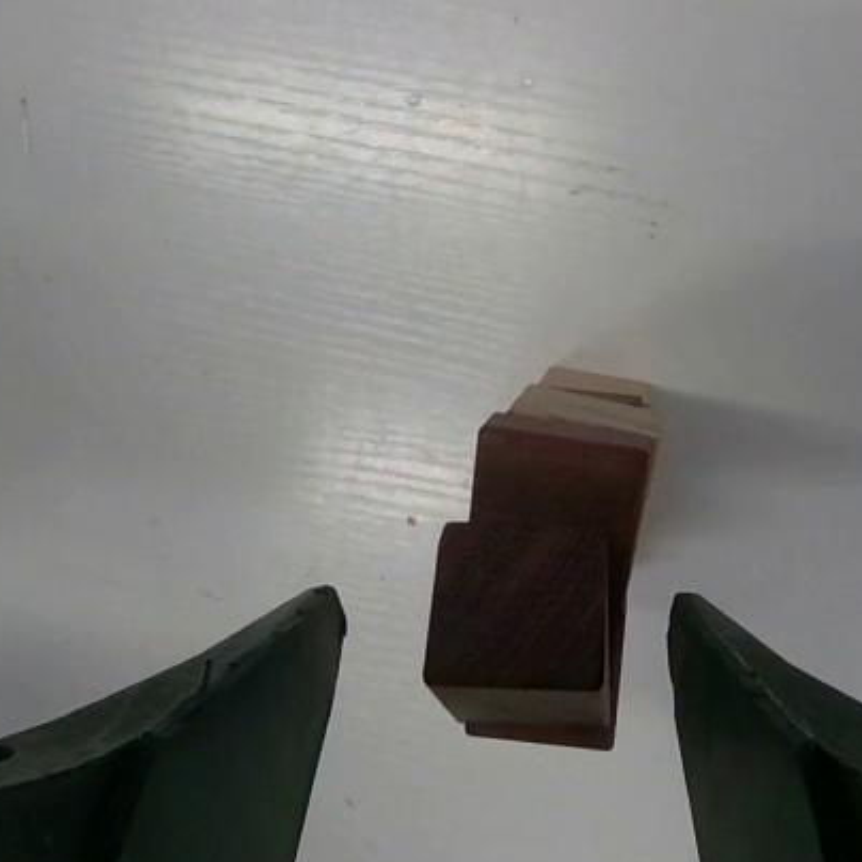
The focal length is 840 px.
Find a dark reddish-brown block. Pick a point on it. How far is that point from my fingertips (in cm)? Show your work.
Where the fingertips would meet: pixel (501, 612), depth ≈ 14.9 cm
Dark reddish-brown block: pixel (517, 656), depth ≈ 13.7 cm
Forward = object depth - fingertip depth = 13.7 - 14.9 = -1.2 cm
Right of the fingertips ≈ 0.3 cm
Down from the fingertips ≈ 0.6 cm
Straight-line distance = √(forward² + right² + down²) = √((-1.2)² + 0.3² + 0.6²) = 1.4 cm
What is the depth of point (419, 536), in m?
0.265
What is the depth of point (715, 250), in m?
0.227
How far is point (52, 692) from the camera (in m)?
0.303
